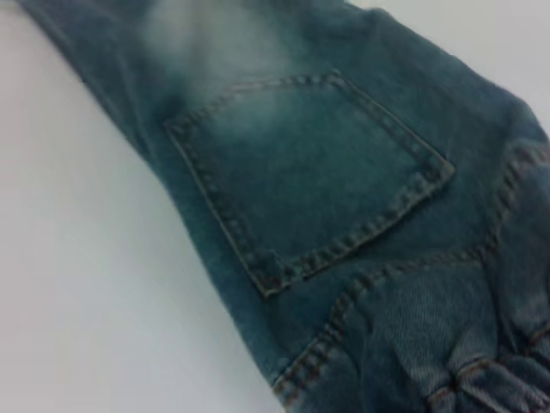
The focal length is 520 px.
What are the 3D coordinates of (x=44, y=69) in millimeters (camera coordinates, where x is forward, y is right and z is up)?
(377, -170, 99)

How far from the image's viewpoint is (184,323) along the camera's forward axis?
26.5 cm

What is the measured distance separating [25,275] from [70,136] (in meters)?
0.098

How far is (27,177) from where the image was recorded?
329 mm

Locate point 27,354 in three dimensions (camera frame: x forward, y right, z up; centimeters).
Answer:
(26.8, -12.9, -7.5)

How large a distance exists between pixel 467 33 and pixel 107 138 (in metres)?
0.239

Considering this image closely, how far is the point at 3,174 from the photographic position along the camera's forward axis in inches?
13.10

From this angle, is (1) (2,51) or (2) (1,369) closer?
(2) (1,369)

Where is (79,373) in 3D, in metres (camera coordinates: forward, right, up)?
(0.259, -0.099, -0.082)

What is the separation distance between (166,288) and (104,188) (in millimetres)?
82

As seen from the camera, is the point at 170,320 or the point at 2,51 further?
the point at 2,51

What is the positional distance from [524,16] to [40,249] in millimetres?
327

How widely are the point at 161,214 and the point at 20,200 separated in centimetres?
9.2

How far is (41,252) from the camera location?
29.9 cm

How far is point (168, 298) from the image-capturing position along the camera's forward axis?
0.273 meters

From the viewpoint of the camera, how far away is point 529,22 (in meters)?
0.330

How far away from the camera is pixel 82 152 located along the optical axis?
0.333 meters

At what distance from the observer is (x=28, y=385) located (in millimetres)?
259

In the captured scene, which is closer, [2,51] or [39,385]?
[39,385]

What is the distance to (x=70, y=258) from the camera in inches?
11.57
